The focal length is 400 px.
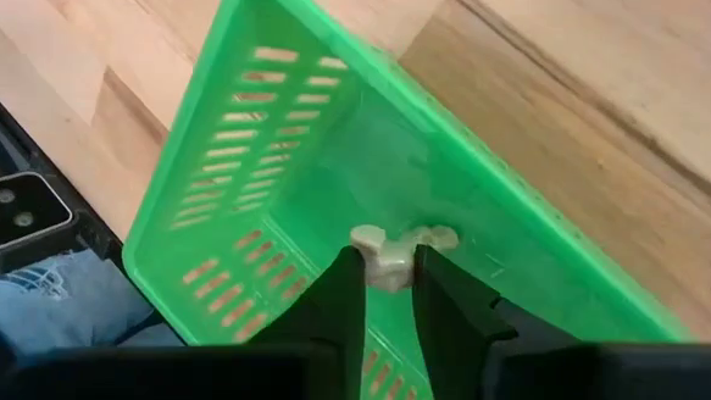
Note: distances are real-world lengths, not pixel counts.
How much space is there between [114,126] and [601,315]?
9.10 inches

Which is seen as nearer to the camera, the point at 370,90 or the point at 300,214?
the point at 370,90

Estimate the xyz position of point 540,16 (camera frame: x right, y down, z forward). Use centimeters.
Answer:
(5.0, -5.0, 10.5)

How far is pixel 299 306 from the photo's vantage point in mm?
70

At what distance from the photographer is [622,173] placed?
10.8 cm

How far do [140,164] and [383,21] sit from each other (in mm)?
150

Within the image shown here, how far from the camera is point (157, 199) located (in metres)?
0.118

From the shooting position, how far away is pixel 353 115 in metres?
0.139

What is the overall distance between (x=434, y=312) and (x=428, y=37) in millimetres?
83

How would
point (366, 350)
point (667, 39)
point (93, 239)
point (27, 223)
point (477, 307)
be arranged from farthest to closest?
point (93, 239)
point (27, 223)
point (366, 350)
point (667, 39)
point (477, 307)

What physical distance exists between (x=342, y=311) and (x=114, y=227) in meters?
0.219

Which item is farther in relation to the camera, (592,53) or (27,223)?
(27,223)

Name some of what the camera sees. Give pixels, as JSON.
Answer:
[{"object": "pale whitish trinket", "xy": [393, 245]}]

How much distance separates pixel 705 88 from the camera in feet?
0.310

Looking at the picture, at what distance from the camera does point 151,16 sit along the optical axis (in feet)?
0.553

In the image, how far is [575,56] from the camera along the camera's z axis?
0.104 m

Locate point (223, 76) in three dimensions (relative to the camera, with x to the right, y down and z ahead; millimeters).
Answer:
(-33, -31, 97)

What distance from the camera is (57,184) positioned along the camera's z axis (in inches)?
9.33
